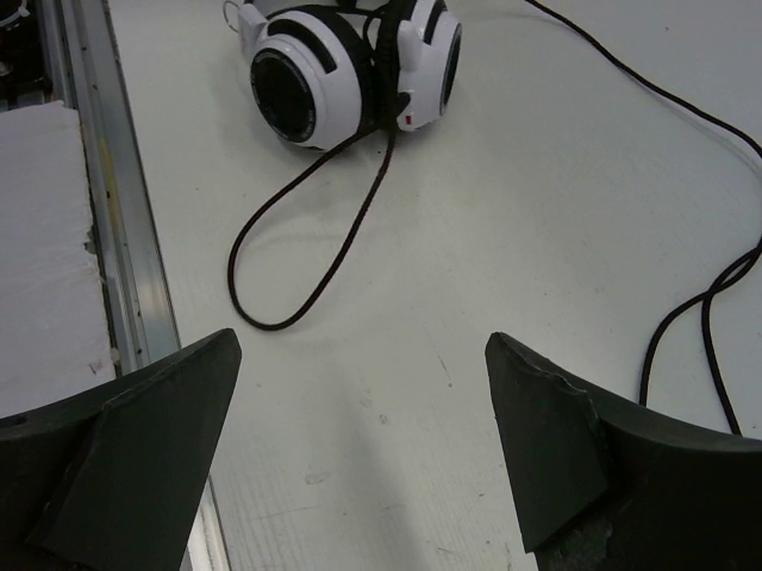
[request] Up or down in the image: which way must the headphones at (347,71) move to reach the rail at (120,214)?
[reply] down
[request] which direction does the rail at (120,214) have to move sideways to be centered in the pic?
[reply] right
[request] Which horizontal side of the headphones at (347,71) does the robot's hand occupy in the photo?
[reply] right
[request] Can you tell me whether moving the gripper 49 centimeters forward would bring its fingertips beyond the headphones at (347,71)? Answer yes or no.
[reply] yes
